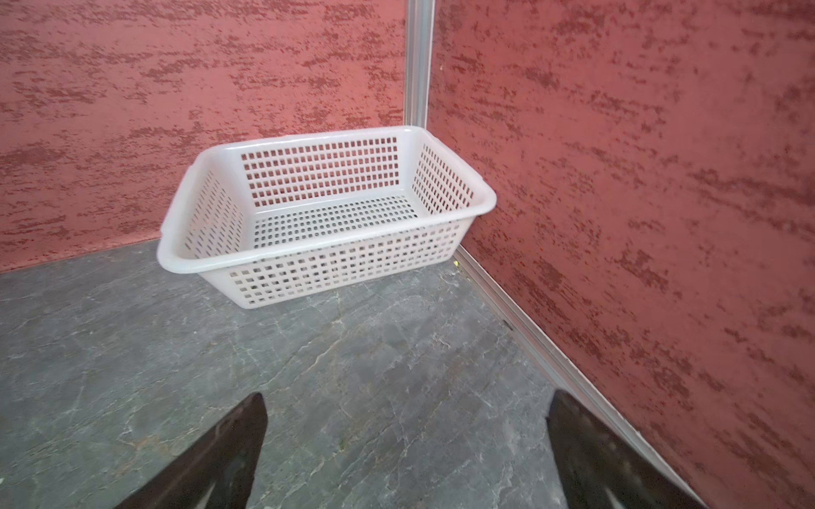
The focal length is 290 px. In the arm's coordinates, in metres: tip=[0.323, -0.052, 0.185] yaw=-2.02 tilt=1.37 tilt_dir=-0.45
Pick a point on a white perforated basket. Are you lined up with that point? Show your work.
White perforated basket: at (308, 255)
Going straight down, the gripper lands: below the image
Offset right in the image ~ -0.091 m
Offset up in the image ~ 0.180 m
Image right, in the arm's axes = (cos(yaw), sin(yaw)) = (cos(-2.02), sin(-2.02)) = (-0.434, -0.901)
Image up, in the arm's axes = (-sin(yaw), cos(yaw)) = (0.901, -0.434)
Move = offset right * image right + offset up * image up = -0.091 * (-0.434, -0.901) + 0.180 * (0.901, -0.434) = (0.202, 0.004) m
Target = tip + move = (0.323, -0.052) + (0.202, 0.004) = (0.525, -0.048) m
Distance to move = sqrt(0.202**2 + 0.004**2) = 0.202 m
Lined up (within 0.02 m)? 0.202 >= 0.02, so no
